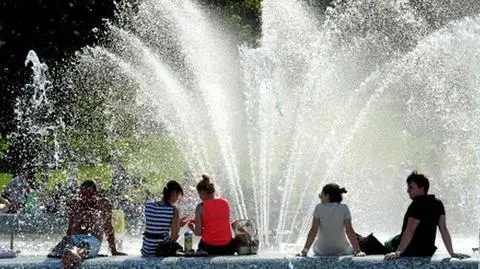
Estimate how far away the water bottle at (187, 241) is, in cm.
1856.2
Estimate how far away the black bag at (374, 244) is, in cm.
1840.6
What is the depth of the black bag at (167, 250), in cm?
1814.1
